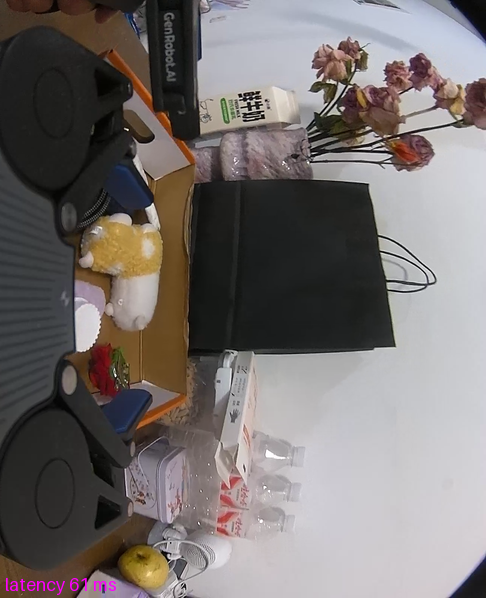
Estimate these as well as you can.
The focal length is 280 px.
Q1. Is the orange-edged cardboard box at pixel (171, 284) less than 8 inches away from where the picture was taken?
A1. no

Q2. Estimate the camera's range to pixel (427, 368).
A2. 13.7 inches

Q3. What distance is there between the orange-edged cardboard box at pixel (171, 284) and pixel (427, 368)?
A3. 16.7 inches

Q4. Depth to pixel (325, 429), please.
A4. 14.8 inches

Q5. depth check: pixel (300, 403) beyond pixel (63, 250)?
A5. yes

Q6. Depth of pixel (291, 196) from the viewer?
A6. 14.6 inches

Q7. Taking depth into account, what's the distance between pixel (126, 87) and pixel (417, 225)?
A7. 21.0 inches

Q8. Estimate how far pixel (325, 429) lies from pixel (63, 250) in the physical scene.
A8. 17.2 inches

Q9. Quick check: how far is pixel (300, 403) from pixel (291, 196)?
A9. 12.3 inches

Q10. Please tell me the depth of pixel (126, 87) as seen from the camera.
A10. 2.7 inches

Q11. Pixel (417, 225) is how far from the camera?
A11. 16.0 inches

